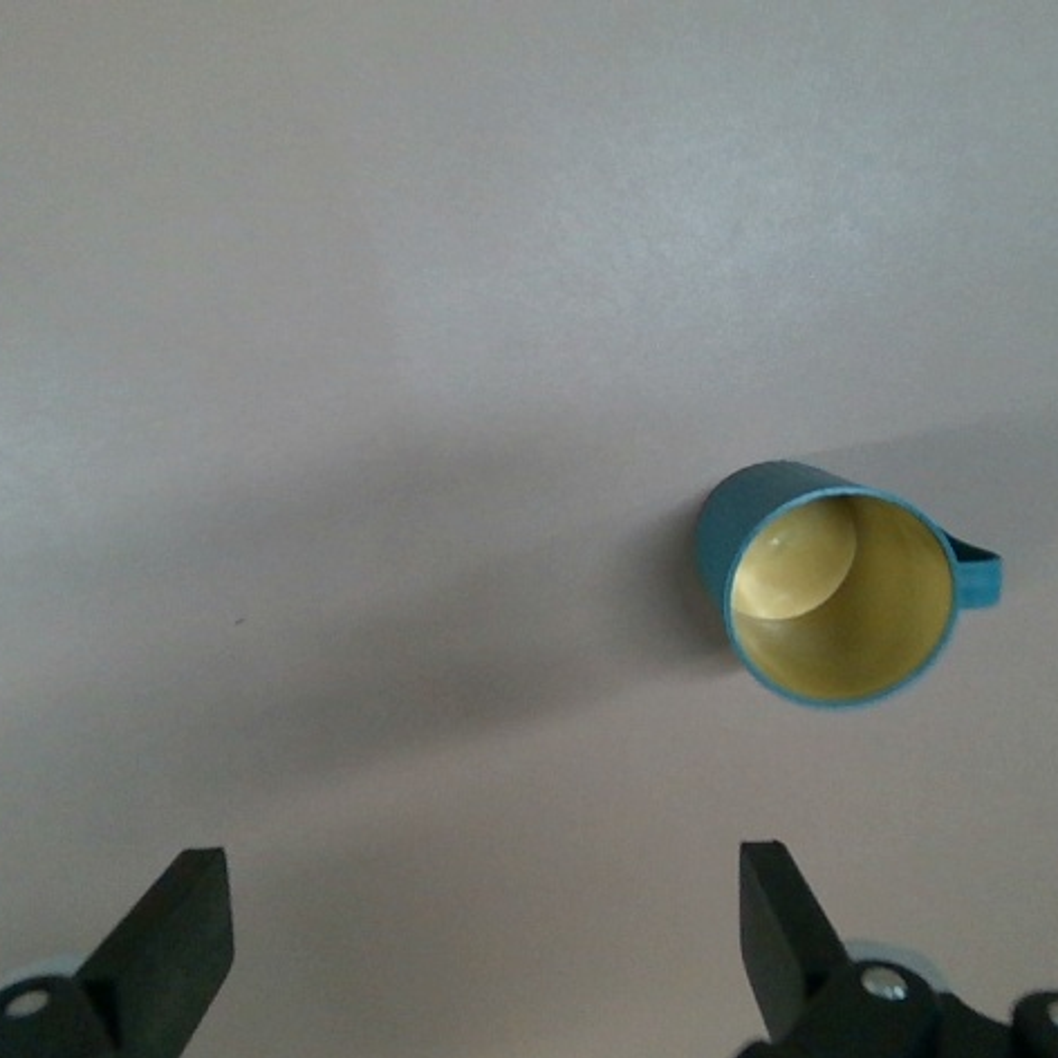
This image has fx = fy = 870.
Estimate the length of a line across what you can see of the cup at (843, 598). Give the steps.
Physical size ≈ 11.2 cm
Opposite edges: (701, 513), (938, 654)
Size in pixels = √((938 - 701)² + (654 - 513)²) = 276 px
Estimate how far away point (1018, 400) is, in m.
0.383
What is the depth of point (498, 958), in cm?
44.8
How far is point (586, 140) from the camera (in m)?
0.363
